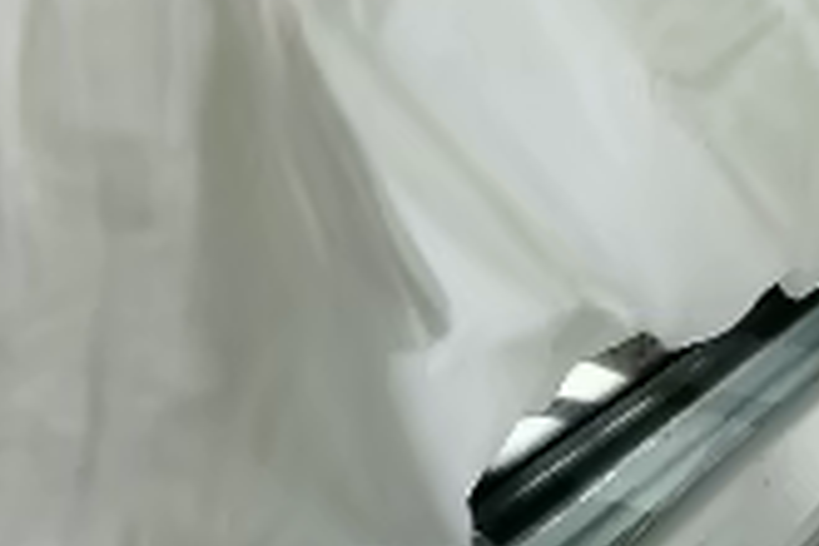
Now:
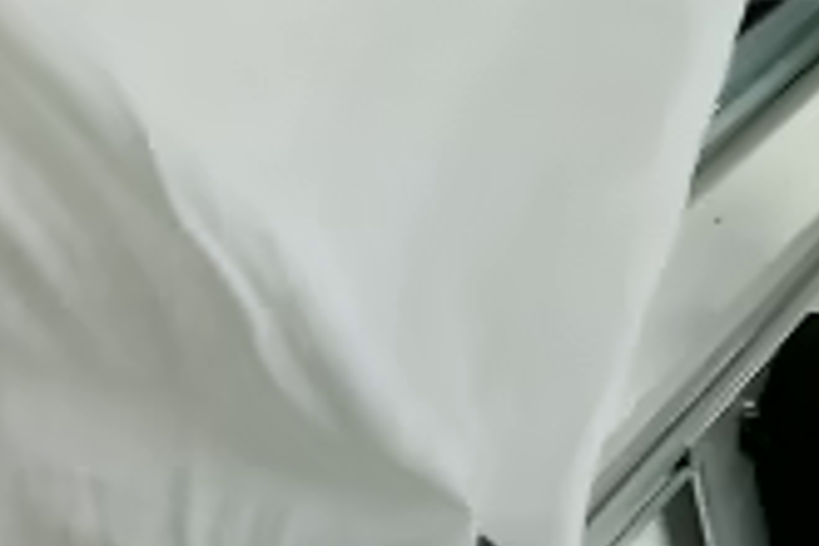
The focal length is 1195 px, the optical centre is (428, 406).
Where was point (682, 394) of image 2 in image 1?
out of view
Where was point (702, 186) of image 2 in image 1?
[756, 446]
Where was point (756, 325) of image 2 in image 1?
out of view
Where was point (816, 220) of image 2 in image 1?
out of view
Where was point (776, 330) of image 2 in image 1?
out of view
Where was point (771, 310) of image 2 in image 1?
out of view
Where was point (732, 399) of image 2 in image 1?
out of view
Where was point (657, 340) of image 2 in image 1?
out of view
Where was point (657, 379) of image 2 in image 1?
out of view
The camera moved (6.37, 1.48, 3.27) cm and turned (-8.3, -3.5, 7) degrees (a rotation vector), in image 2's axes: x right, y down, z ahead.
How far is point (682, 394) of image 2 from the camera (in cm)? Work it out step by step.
In image 1: out of view, so can't triangulate
Depth by eye ≈ 50.1 cm
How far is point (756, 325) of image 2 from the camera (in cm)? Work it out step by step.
In image 1: out of view, so can't triangulate
Depth by eye ≈ 53.5 cm
